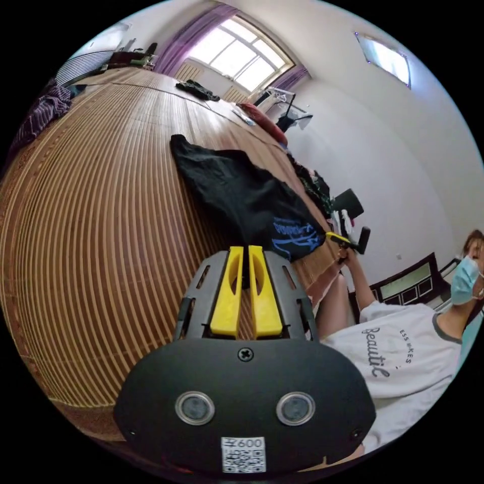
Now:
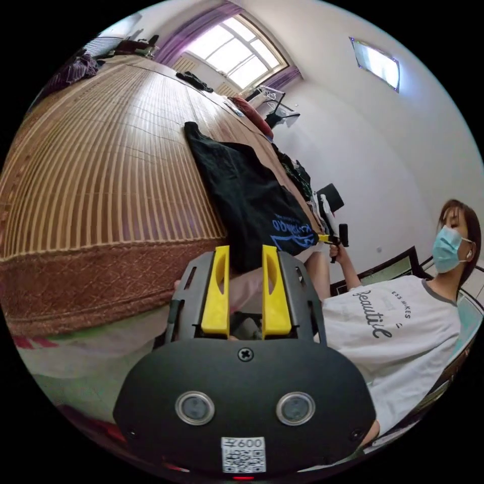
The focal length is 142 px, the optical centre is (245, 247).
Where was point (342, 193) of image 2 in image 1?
[361, 198]
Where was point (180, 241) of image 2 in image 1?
hidden
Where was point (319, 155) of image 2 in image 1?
[336, 158]
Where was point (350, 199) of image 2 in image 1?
[370, 204]
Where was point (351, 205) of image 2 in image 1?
[371, 210]
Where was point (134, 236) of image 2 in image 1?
hidden
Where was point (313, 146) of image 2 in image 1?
[328, 149]
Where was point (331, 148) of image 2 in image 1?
[347, 150]
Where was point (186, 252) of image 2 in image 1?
hidden
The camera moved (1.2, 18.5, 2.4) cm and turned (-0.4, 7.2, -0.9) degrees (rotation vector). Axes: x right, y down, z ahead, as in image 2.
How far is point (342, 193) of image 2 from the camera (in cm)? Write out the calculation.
Match in image 1: (361, 198)
Lens distortion: too large to triangulate
Depth by eye: about 306.2 cm
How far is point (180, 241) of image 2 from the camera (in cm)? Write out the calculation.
Match in image 1: hidden, so can't triangulate
Depth by eye: about 18.5 cm
